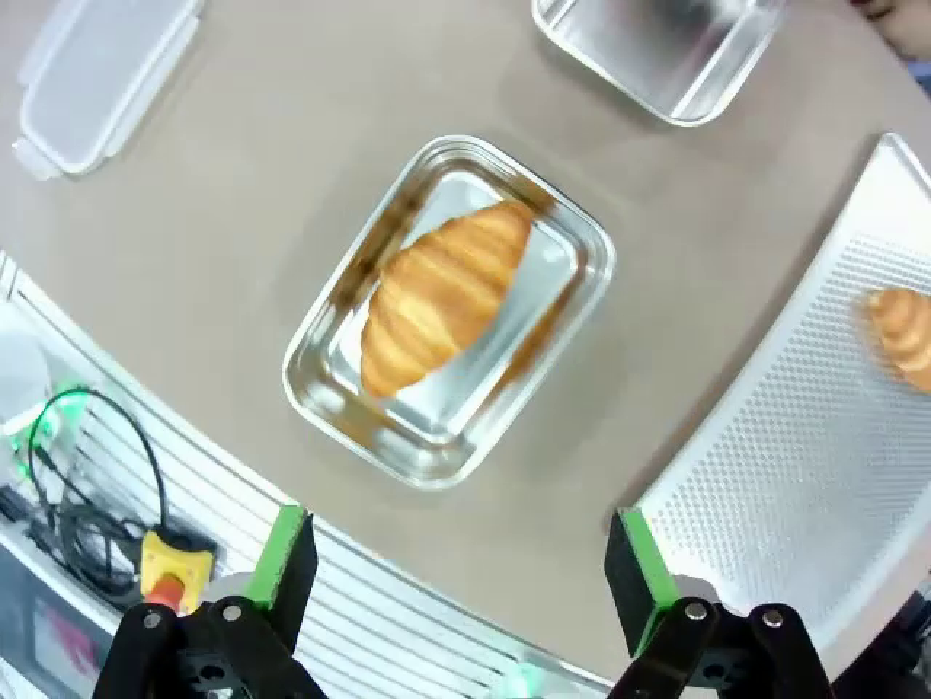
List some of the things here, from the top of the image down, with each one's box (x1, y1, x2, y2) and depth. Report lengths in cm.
1. silver metal tray: [531, 0, 786, 127]; 29.7 cm
2. clear plastic lid: [13, 0, 202, 179]; 30.0 cm
3. perforated white tray: [640, 134, 931, 654]; 36.3 cm
4. silver metal tray: [282, 137, 615, 489]; 35.0 cm
5. golden croissant: [361, 201, 534, 398]; 29.1 cm
6. golden croissant: [867, 288, 931, 392]; 30.4 cm

